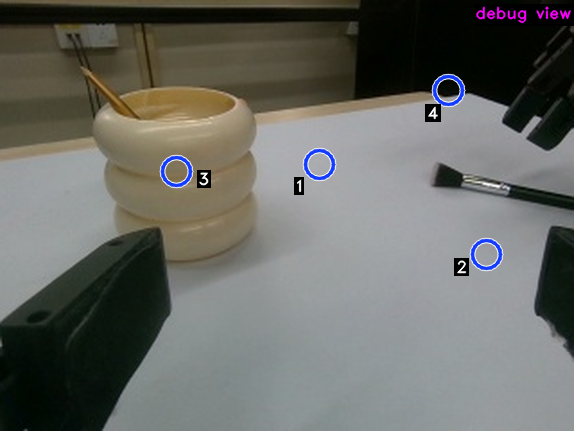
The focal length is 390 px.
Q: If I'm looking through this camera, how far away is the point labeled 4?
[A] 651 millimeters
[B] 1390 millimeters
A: [B]
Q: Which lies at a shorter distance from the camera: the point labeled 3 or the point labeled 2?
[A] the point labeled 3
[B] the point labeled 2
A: [A]
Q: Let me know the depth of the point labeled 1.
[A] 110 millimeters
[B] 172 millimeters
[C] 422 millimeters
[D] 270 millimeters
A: [C]
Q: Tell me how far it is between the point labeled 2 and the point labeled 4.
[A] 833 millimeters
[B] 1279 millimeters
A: [B]
